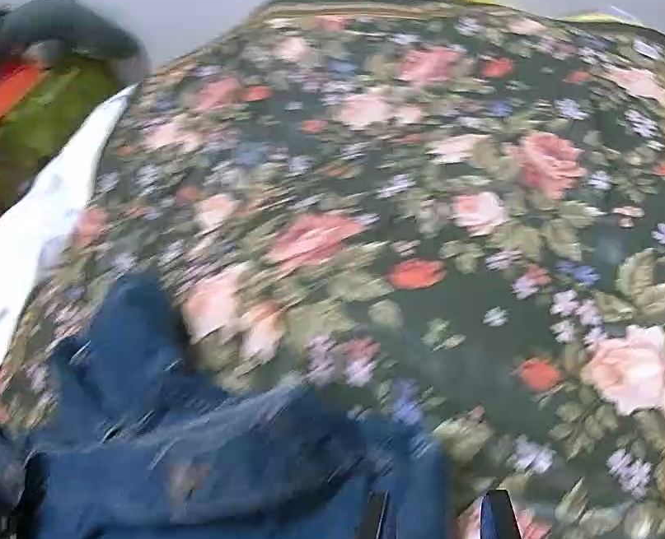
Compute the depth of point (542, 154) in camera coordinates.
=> Roughly 335 mm.
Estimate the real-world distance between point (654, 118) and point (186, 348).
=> Roughly 392 mm.
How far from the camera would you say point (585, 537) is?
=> Roughly 174 mm.
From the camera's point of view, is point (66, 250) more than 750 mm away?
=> No.
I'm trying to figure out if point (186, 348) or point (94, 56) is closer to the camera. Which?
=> Point (186, 348).
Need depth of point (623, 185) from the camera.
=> Roughly 307 mm.
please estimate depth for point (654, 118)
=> Roughly 335 mm.
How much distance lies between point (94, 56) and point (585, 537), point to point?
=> Roughly 1807 mm.
